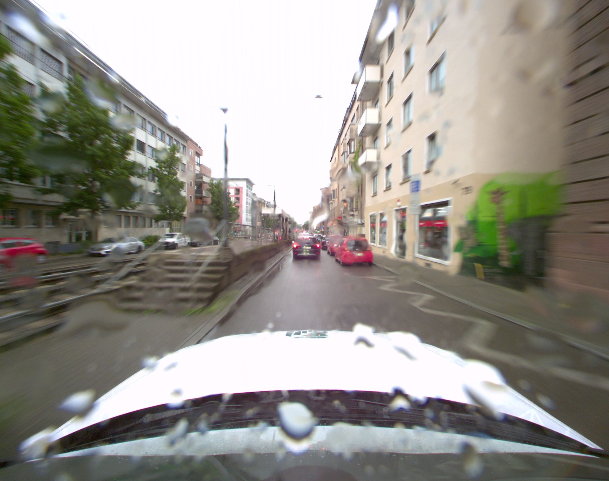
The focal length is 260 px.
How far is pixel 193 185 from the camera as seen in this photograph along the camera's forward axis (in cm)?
4712

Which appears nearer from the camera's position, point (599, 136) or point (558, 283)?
point (599, 136)

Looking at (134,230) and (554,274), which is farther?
(134,230)

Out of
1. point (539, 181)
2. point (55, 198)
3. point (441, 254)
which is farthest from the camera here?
point (55, 198)

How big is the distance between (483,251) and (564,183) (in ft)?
11.6

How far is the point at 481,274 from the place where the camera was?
341 inches

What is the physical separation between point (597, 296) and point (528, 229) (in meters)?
4.46

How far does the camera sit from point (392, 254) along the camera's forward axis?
54.1 feet

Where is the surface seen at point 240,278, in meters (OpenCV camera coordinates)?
(-2.09, 1.21, 8.37)

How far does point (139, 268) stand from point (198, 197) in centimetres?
4177

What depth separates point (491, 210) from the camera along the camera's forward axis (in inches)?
339

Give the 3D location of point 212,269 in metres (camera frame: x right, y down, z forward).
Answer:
(-2.28, 0.69, 6.39)

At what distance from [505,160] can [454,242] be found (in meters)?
3.14

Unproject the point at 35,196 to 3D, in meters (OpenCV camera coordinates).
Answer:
(-20.73, -3.33, 19.62)

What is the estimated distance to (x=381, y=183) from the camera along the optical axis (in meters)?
18.9

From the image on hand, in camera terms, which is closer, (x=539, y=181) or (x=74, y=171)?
(x=539, y=181)

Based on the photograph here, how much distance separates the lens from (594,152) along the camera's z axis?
490 centimetres

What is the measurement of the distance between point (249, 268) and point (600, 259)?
8.97 m

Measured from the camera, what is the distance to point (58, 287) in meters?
7.58

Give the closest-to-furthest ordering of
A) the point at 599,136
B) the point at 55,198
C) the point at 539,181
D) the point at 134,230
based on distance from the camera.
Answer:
the point at 599,136 → the point at 539,181 → the point at 55,198 → the point at 134,230

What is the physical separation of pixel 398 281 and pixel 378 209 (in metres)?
11.7

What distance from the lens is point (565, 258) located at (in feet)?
17.8

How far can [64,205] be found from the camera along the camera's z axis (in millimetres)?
18789
